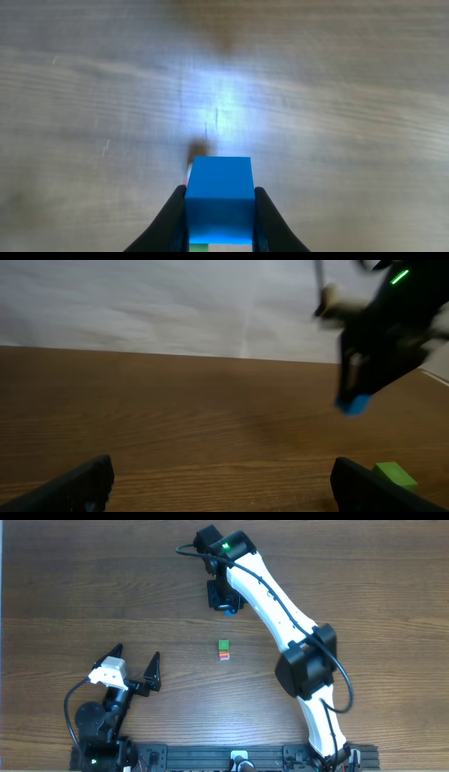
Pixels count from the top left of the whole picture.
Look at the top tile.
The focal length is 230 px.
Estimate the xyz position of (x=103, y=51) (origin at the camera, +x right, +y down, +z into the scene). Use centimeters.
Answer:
(-10.5, -6.8, 20.1)

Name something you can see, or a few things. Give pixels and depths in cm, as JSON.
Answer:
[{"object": "blue cube", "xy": [219, 189], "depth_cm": 8.3}]

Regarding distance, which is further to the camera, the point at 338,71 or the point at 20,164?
the point at 20,164

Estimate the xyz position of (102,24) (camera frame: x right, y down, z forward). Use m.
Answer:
(-0.102, -0.088, 0.192)

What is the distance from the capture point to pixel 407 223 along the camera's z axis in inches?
11.60

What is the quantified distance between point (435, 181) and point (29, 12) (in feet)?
1.457

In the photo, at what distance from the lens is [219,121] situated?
8.97 inches

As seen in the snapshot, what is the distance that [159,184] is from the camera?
0.847ft

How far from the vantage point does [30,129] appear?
0.226m

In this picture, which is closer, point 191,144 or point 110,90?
point 110,90

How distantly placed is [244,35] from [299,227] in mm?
240

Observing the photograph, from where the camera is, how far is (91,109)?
8.63 inches

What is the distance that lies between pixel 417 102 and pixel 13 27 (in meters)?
0.376

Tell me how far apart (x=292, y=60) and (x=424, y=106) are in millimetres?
149

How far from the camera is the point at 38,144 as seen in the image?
0.234m

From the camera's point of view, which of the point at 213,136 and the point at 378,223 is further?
the point at 378,223

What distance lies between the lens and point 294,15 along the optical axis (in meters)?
0.192

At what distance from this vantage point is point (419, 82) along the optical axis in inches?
8.65
